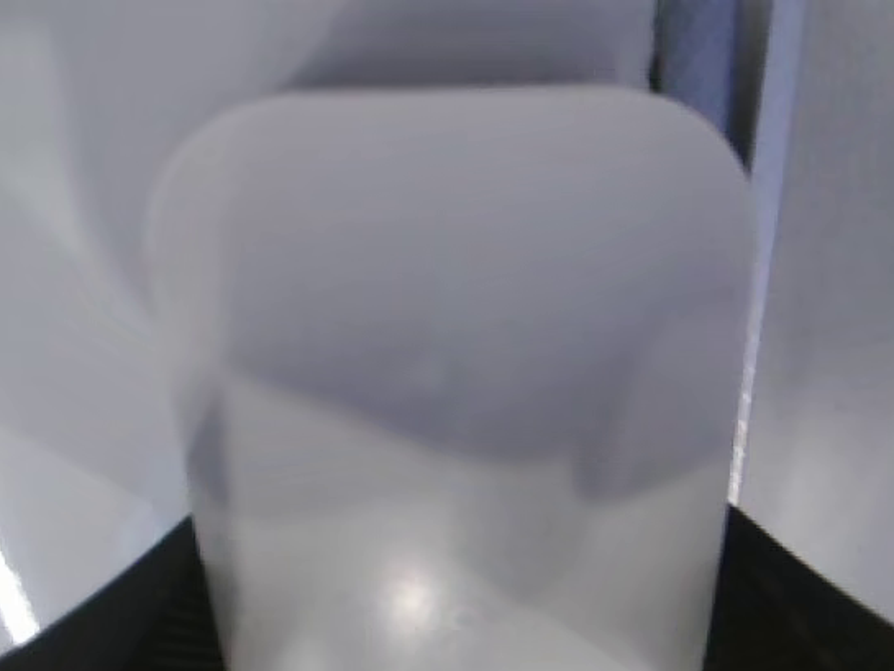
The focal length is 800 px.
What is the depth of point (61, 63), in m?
0.107
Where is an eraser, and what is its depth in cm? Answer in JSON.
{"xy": [460, 412], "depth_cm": 8.9}
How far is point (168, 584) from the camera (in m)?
0.089
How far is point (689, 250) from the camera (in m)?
0.083
